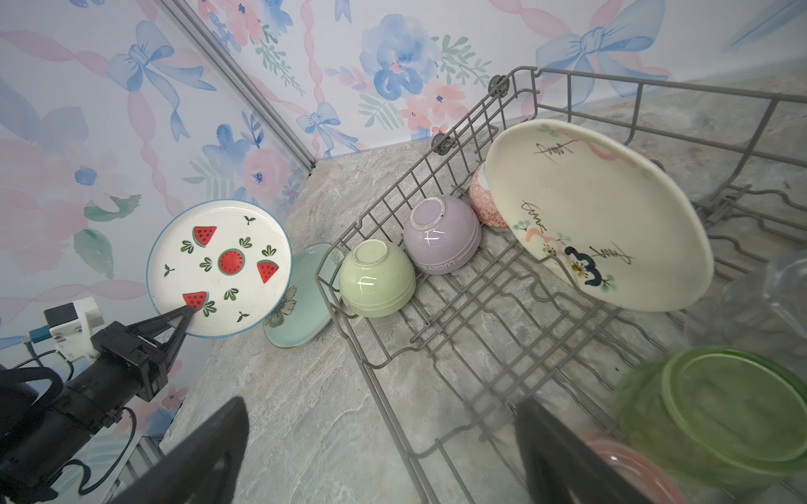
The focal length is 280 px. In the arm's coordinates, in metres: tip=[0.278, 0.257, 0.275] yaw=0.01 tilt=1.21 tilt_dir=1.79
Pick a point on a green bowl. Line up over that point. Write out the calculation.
Green bowl: at (376, 274)
Spot straight below the gripper: (511, 468)
Gap right in the image ~ -0.099 m
Gap up in the image ~ 0.194 m
Image right, in the arm's axes = (cos(yaw), sin(yaw)) = (cos(0.01), sin(0.01)) = (1.000, 0.010)
Image up, in the arm's axes = (-sin(yaw), cos(yaw)) = (-0.010, 1.000)
Move = gap right * image right + gap up * image up = -0.099 * (1.000, 0.010) + 0.194 * (-0.010, 1.000) = (-0.101, 0.193) m
Goal = tip + move = (0.278, 0.257) + (-0.101, 0.193) = (0.177, 0.450) m
Distance to move = sqrt((-0.101)**2 + 0.193**2) = 0.218 m
Lined up before moving (within 0.02 m)? 0.218 >= 0.02, so no
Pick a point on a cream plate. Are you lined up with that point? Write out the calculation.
Cream plate: at (589, 205)
Spot straight below the gripper: (511, 468)
Gap right in the image ~ 0.133 m
Gap up in the image ~ 0.164 m
Image right, in the arm's axes = (cos(yaw), sin(yaw)) = (cos(0.01), sin(0.01)) = (1.000, 0.010)
Image up, in the arm's axes = (-sin(yaw), cos(yaw)) = (-0.010, 1.000)
Move = gap right * image right + gap up * image up = 0.133 * (1.000, 0.010) + 0.164 * (-0.010, 1.000) = (0.131, 0.165) m
Goal = tip + move = (0.278, 0.257) + (0.131, 0.165) = (0.409, 0.422) m
Distance to move = sqrt(0.131**2 + 0.165**2) = 0.211 m
Lined up (within 0.02 m)? 0.211 >= 0.02, so no
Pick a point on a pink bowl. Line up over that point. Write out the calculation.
Pink bowl: at (483, 205)
Spot straight below the gripper: (511, 468)
Gap right in the image ~ 0.051 m, ignoring height (the point only appears left of the landing spot because of the viewpoint)
Gap up in the image ~ 0.275 m
Image right, in the arm's axes = (cos(yaw), sin(yaw)) = (cos(0.01), sin(0.01)) = (1.000, 0.010)
Image up, in the arm's axes = (-sin(yaw), cos(yaw)) = (-0.010, 1.000)
Move = gap right * image right + gap up * image up = 0.051 * (1.000, 0.010) + 0.275 * (-0.010, 1.000) = (0.048, 0.276) m
Goal = tip + move = (0.278, 0.257) + (0.048, 0.276) = (0.326, 0.533) m
Distance to move = sqrt(0.048**2 + 0.276**2) = 0.280 m
Lined up before moving (within 0.02 m)? 0.280 >= 0.02, so no
